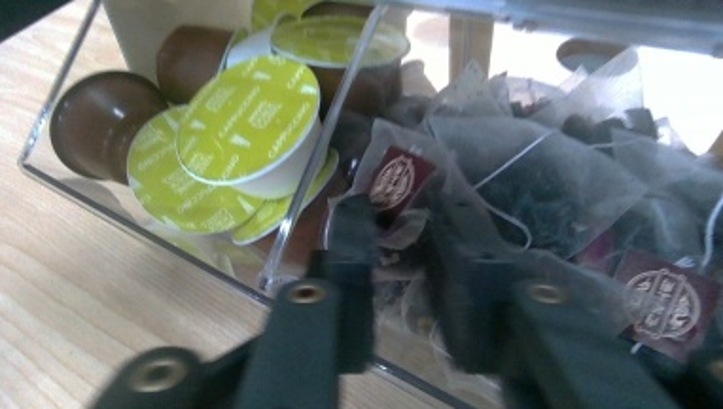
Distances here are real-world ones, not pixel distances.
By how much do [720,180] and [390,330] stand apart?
0.093 metres

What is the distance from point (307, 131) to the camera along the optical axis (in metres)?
0.127

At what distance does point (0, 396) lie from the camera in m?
0.192

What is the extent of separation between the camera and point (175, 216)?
0.491ft

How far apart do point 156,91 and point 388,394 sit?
16.6 cm

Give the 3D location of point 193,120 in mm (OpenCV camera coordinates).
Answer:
(-59, -29, 144)

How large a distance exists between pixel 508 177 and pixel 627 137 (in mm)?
36

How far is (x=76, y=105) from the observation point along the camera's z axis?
16.8cm

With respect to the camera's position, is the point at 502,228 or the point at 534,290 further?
the point at 502,228

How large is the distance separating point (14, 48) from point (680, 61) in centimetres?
58.2

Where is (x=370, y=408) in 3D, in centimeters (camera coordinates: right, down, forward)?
(0.3, 8.2, 16.5)

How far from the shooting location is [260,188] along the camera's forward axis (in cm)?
13.4

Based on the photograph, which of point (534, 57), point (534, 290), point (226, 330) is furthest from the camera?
point (534, 57)

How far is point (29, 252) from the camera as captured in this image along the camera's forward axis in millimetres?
245

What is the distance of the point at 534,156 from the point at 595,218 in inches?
0.89

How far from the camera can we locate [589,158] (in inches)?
4.24

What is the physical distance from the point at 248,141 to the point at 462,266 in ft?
0.276

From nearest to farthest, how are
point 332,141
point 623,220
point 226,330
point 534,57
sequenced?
point 623,220 → point 332,141 → point 226,330 → point 534,57

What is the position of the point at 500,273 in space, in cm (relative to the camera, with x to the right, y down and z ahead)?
(2.5, 1.2, 7.3)

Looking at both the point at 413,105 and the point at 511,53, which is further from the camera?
the point at 511,53

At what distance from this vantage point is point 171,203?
0.152m

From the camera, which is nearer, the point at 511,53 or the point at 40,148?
the point at 40,148

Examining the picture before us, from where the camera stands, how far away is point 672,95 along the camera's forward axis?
0.762 feet
